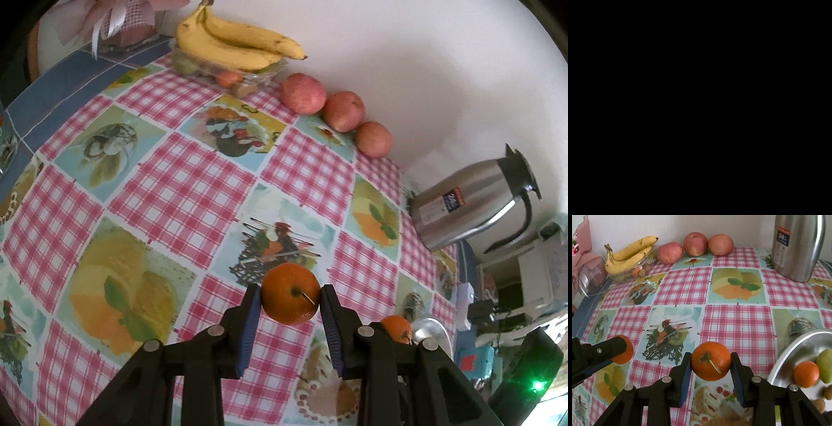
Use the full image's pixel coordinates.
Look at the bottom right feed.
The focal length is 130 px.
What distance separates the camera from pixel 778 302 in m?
0.21

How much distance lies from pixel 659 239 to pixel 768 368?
486 millimetres

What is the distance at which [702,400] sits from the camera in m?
0.15

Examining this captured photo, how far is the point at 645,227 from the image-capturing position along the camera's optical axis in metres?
0.33

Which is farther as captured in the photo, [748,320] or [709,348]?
[748,320]

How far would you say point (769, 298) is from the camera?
0.724 ft

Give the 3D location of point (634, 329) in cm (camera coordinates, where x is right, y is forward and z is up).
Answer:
(-14.9, 25.0, -1.9)

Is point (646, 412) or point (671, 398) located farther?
point (646, 412)

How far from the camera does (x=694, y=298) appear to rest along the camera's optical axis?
0.26 m

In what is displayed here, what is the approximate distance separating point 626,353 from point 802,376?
0.22 meters

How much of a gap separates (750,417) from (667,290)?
0.30m

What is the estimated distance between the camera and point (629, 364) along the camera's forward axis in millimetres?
207

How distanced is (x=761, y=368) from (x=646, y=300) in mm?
281

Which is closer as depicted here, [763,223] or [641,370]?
[641,370]

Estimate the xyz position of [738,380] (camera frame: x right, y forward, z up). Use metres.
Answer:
(0.024, 0.077, -0.041)

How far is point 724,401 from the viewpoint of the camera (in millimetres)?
148

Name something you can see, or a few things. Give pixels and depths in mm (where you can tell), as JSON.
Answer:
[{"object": "steel thermos jug", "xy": [800, 233], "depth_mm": 147}, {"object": "pink wrapped bouquet", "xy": [577, 263]}, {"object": "green fruit", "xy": [825, 368]}]

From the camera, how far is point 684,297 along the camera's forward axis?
0.27 meters
